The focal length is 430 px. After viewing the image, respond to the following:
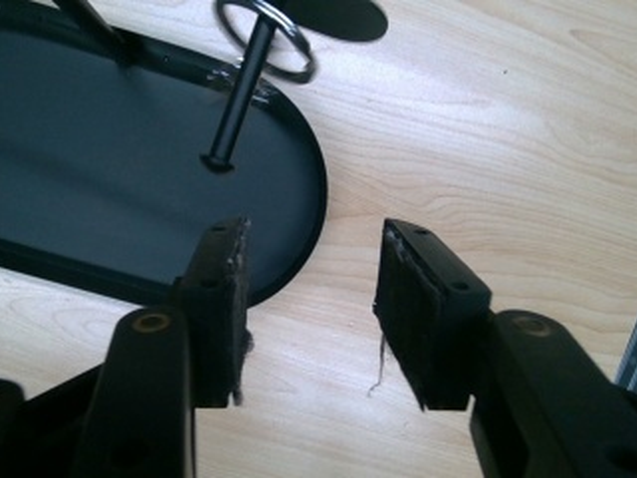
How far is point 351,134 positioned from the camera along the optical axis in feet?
0.961

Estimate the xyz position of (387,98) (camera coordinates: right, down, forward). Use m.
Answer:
(0.045, -0.094, 0.294)

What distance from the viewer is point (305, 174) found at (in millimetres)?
286

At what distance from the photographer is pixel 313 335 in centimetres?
30.3

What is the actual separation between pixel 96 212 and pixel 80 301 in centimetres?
6.3

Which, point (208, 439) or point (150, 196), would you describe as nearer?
point (150, 196)

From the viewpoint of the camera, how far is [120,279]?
278 millimetres

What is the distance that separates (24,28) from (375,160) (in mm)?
241

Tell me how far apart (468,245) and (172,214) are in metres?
0.205

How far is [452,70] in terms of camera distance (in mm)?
298

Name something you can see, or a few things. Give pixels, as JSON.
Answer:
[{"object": "peg", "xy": [239, 94]}, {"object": "metal ring", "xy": [301, 68]}]

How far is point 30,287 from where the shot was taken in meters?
0.274

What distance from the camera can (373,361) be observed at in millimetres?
311

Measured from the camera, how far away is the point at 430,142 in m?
0.301

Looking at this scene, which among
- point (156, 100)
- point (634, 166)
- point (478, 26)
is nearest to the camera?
point (156, 100)

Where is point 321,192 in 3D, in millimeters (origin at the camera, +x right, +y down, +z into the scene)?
(1, -30, 282)

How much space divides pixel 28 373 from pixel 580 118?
42.0 centimetres

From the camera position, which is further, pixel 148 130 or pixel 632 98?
pixel 632 98
